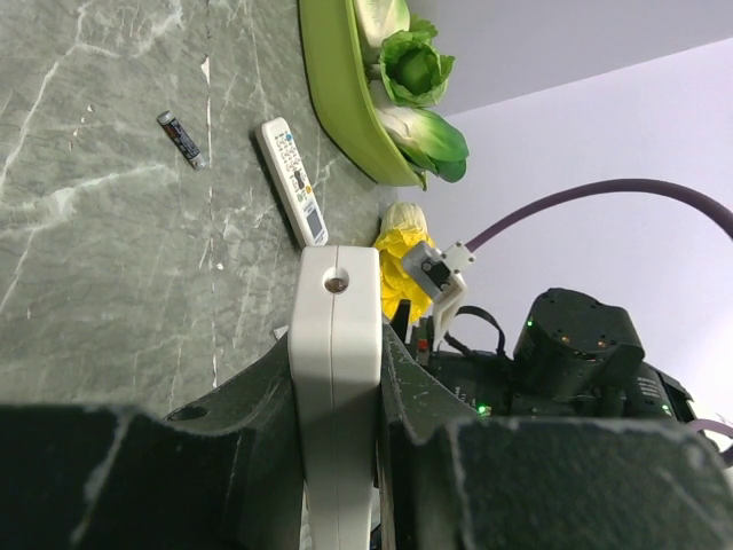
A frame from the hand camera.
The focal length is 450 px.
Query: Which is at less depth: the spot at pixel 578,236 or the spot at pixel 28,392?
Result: spot at pixel 28,392
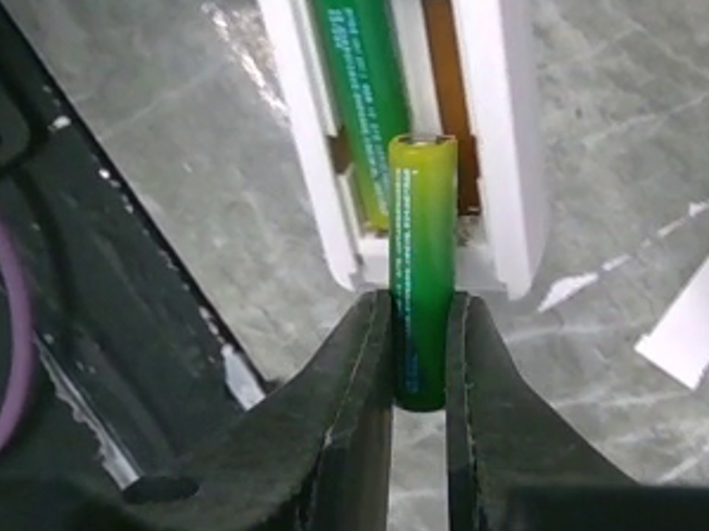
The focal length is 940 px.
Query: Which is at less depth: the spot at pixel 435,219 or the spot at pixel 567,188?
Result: spot at pixel 435,219
